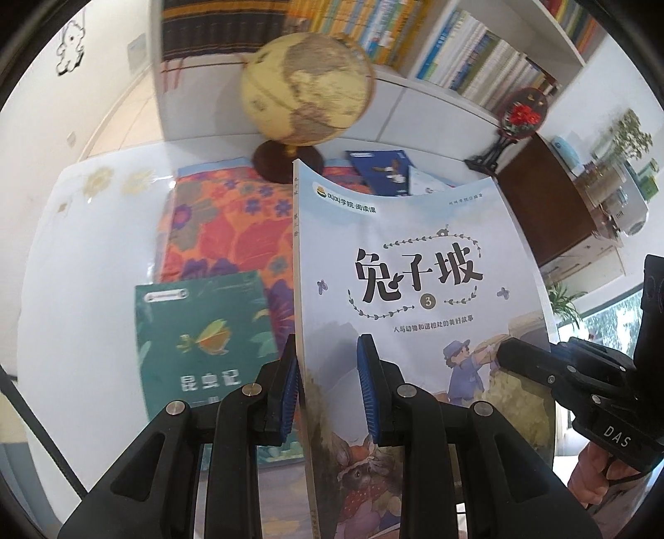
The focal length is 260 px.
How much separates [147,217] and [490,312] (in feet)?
1.535

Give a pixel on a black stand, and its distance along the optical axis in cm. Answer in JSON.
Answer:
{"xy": [518, 120], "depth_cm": 48.3}

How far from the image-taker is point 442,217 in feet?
0.544

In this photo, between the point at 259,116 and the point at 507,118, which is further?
the point at 507,118

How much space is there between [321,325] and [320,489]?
3.12 inches

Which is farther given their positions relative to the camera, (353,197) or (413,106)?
(413,106)

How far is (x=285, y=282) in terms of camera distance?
0.350 metres

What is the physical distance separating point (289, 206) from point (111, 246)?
0.316 meters

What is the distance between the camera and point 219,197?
371 millimetres

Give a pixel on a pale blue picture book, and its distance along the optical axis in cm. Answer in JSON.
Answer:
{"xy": [415, 265], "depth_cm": 15.6}

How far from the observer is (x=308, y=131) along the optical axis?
304 mm

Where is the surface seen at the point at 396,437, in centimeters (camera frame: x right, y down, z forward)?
(2.0, 4.9, 6.4)

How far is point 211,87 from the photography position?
340mm

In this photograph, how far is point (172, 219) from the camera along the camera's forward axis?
1.090ft

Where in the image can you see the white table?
(84,257)

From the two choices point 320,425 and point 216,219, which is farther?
point 216,219

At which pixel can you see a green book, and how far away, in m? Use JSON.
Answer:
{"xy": [202, 340], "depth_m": 0.253}

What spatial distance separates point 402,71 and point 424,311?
1.753 feet

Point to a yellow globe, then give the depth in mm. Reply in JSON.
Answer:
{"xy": [307, 95], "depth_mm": 253}

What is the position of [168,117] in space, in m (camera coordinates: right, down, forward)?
(-0.325, -0.319, 0.364)

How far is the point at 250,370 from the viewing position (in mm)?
255

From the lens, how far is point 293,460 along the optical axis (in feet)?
0.841
